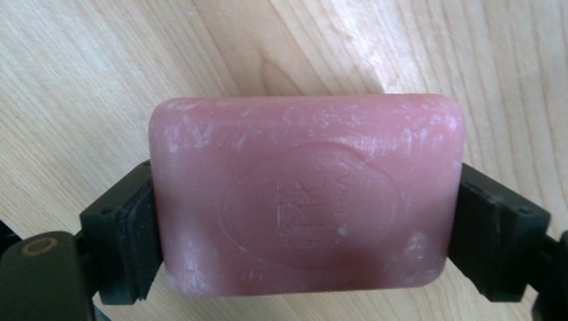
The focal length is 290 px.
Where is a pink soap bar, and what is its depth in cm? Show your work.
Location: (306, 183)
Edge pixels: (155, 198), (455, 192)
Size in pixels = √((455 - 155)² + (198 - 192)²) = 300 px
True size ≈ 7.2 cm
Distance = focal length · true size / size in pixels = 290 · 7.2 / 300 = 7.0 cm
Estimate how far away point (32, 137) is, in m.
0.110
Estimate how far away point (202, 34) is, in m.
0.097
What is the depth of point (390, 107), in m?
0.063
